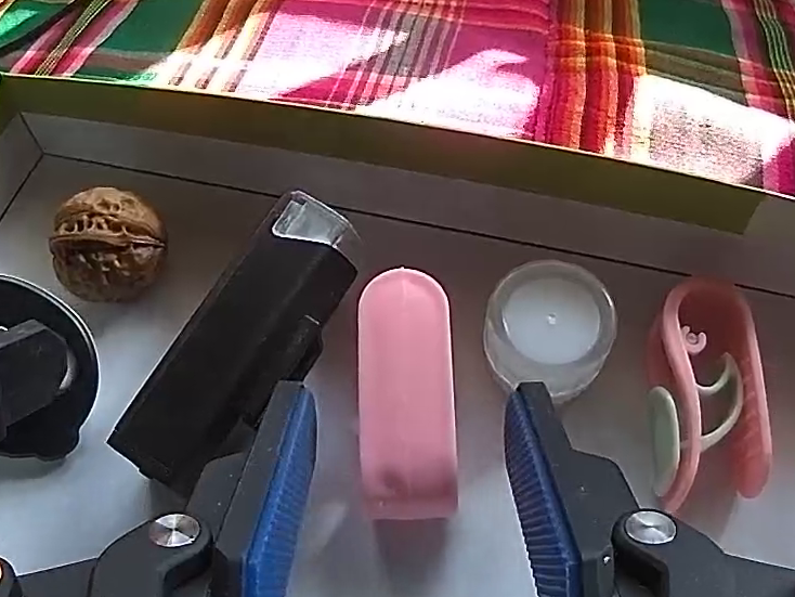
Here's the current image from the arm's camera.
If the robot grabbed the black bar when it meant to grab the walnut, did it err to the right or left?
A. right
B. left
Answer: A. right
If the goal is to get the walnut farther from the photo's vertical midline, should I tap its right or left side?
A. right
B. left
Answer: A. right
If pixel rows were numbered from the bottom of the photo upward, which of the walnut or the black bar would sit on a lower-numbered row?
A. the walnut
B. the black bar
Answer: B. the black bar
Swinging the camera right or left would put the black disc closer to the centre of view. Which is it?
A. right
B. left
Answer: B. left
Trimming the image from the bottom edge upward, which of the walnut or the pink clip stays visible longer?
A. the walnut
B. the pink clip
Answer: A. the walnut
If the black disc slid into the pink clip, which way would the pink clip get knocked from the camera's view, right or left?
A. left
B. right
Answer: B. right
